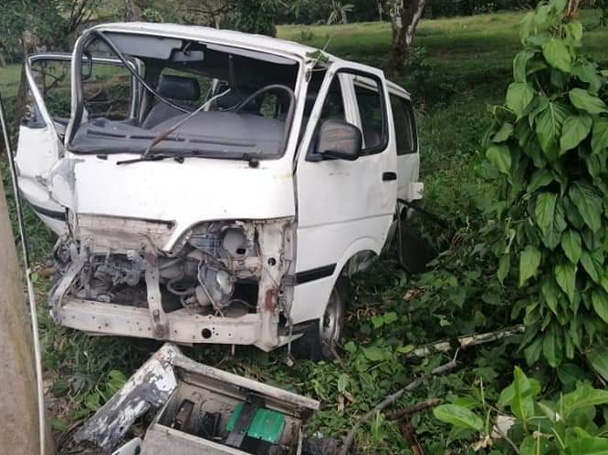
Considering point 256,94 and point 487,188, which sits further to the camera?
point 487,188

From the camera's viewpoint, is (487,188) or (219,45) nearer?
(219,45)

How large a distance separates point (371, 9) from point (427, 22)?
42.6 feet

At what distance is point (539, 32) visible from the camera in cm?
336

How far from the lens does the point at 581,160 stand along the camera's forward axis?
346 cm

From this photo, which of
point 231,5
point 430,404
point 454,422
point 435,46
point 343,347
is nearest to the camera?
point 454,422

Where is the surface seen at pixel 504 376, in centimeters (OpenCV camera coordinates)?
(123, 91, 443)

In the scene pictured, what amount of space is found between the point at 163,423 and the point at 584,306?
2.21m

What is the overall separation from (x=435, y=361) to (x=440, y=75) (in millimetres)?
12781

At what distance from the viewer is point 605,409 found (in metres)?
3.54

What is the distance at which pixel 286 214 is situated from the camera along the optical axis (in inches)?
167

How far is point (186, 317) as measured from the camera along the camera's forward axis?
4196mm

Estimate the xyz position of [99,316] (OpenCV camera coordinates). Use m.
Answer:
(-1.17, 0.51, 4.27)

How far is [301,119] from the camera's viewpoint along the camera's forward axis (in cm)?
457

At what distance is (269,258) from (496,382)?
1558 mm

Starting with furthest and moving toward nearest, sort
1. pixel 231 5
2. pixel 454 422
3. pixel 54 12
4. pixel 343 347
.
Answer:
pixel 231 5 → pixel 54 12 → pixel 343 347 → pixel 454 422

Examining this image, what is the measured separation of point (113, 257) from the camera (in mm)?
4415

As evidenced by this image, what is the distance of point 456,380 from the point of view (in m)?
4.44

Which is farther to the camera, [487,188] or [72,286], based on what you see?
[487,188]

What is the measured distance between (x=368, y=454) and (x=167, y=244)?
1.61 meters

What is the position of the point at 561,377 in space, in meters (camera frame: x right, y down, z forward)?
(1.34, 0.78, 3.74)

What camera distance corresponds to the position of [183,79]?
5.55 metres

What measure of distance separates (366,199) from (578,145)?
2.12 m
